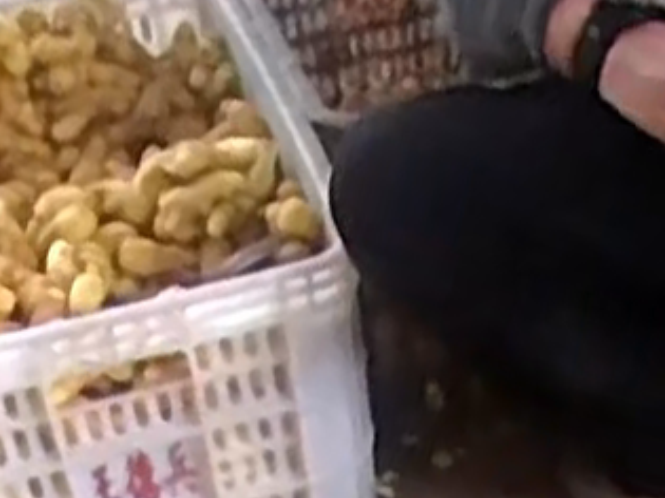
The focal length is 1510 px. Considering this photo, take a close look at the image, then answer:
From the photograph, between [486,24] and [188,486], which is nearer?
[486,24]

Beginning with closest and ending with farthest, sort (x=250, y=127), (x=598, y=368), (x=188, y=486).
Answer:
(x=598, y=368)
(x=188, y=486)
(x=250, y=127)

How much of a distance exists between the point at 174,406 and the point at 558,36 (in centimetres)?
35.3

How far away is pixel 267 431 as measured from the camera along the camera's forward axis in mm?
1050

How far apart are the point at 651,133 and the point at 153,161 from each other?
389mm

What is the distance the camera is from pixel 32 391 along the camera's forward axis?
98.5 cm

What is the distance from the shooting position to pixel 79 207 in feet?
3.548

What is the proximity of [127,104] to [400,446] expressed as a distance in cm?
36.0

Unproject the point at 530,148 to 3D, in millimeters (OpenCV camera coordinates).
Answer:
(115, -58, 873)

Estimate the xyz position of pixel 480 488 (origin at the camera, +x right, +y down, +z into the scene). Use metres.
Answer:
(0.114, 0.184, 1.158)

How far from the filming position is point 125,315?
96.1cm

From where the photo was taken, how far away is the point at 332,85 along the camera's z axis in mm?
1462

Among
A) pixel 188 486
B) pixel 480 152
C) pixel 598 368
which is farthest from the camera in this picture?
pixel 188 486

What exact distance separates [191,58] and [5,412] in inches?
15.94

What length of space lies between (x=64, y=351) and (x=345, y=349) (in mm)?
189

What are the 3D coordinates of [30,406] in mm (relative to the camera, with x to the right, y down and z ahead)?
(-198, 103, 992)

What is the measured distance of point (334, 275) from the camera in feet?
3.203

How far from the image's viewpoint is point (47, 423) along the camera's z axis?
100.4 cm

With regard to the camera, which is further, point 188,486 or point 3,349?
point 188,486

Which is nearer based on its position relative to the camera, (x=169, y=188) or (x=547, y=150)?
(x=547, y=150)

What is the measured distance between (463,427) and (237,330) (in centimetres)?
28.1

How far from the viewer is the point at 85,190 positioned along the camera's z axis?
113.0 cm

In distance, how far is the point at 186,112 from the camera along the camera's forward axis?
1.237 metres
